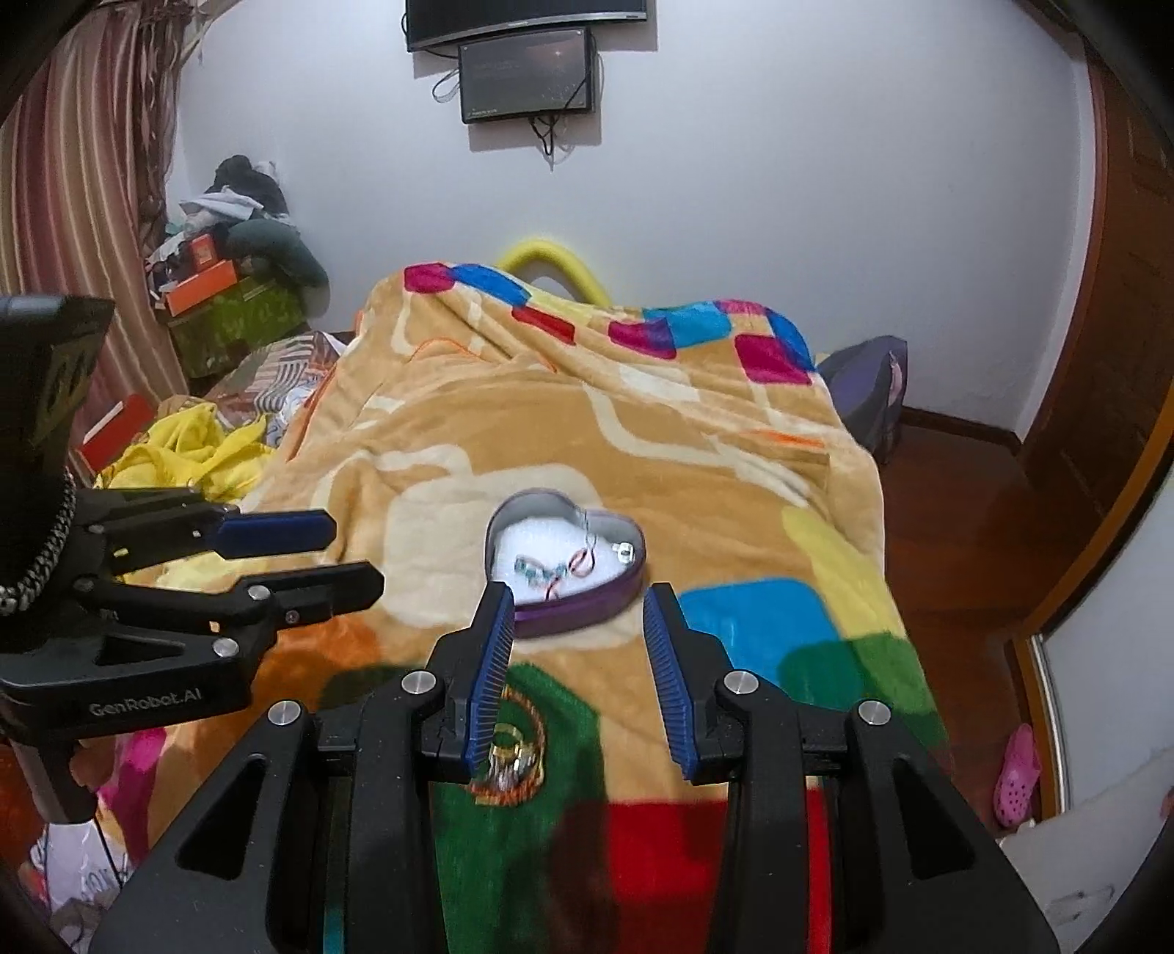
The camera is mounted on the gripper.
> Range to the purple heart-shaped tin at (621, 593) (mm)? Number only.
257
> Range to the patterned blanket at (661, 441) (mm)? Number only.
383
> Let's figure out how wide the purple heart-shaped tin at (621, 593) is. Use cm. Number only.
9.6
